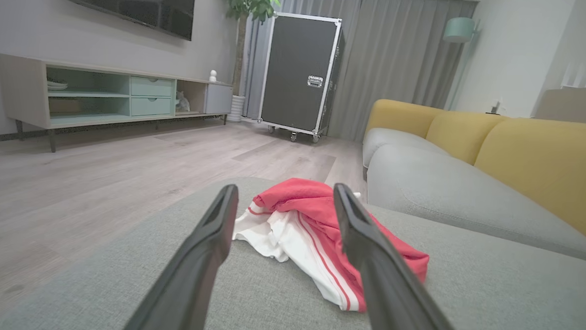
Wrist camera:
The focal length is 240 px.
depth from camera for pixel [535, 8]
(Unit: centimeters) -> about 179.8 cm
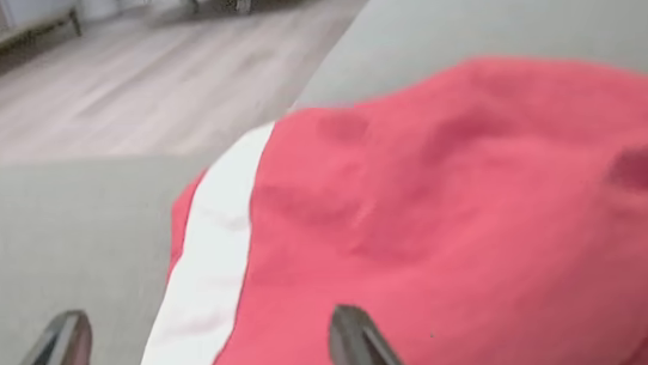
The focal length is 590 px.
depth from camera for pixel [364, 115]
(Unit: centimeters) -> about 27.2 cm
